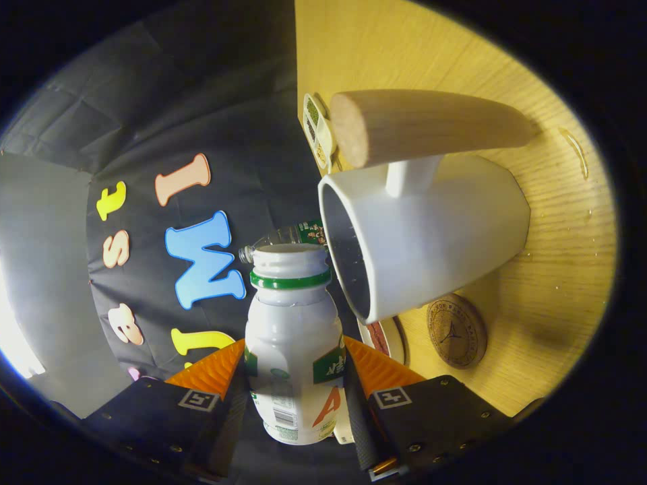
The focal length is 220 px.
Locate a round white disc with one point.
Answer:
(390, 339)

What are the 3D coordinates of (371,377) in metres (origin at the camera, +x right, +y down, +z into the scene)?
(0.025, 0.073, 0.085)

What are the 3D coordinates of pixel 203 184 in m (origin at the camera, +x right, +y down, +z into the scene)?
(-0.481, -0.277, 0.778)

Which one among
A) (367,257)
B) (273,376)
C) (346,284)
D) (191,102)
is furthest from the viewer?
(191,102)

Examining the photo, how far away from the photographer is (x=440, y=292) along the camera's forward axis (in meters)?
0.072

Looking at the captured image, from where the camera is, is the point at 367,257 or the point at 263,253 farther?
the point at 263,253

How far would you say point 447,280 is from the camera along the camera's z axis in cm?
7.1

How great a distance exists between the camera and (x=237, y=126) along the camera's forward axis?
806 millimetres

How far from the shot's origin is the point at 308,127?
19.34 inches

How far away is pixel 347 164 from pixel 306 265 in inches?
11.59

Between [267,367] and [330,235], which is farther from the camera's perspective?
[330,235]

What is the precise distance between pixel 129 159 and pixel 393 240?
1271mm

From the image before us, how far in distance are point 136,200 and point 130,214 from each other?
3.35 inches

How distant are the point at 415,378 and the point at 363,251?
0.078 metres

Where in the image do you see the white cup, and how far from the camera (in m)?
(435, 236), 0.067 m

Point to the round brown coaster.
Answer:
(456, 330)

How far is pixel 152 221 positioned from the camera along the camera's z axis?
0.754 meters

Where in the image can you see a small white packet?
[318, 131]

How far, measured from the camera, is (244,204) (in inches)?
30.46

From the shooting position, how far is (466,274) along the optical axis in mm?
71

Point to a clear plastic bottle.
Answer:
(282, 236)

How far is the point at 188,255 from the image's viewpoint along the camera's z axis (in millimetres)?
738

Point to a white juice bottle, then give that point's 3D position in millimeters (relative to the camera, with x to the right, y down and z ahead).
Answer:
(292, 330), at (-13, 45, 91)
